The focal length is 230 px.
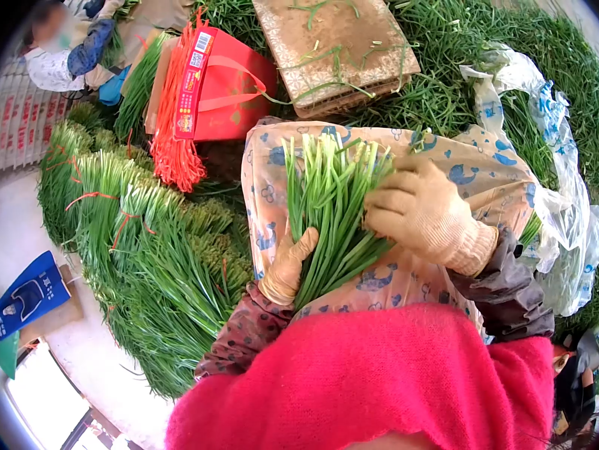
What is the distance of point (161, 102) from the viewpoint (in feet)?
1.378

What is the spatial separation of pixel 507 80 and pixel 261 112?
0.790 metres

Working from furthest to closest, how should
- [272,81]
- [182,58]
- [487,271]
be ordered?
[272,81] → [182,58] → [487,271]

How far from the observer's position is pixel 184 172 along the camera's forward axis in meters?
0.479

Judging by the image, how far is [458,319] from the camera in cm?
20.4

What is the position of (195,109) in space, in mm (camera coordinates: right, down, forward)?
(-239, -259, 432)

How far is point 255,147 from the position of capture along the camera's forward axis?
1.151 ft

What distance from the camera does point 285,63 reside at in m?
0.462

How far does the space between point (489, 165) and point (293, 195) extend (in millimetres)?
362

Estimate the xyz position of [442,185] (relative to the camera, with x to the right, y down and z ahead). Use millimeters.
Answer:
(141, -39, 193)

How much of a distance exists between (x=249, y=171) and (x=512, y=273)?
0.417m

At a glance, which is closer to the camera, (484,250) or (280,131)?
(484,250)

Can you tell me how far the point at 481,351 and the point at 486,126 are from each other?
1.879 ft

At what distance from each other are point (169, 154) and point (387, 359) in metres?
0.554

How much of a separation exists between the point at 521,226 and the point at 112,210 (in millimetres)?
978

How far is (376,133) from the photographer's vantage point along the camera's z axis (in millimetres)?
376

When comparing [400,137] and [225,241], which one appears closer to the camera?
[400,137]

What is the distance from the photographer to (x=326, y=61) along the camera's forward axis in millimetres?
443

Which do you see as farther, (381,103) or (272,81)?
(272,81)

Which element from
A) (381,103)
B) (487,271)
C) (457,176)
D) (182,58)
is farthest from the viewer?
(381,103)

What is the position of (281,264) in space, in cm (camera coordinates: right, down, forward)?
(-2.5, 5.3, 31.0)

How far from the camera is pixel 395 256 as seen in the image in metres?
0.283

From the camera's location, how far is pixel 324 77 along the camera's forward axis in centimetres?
45.5
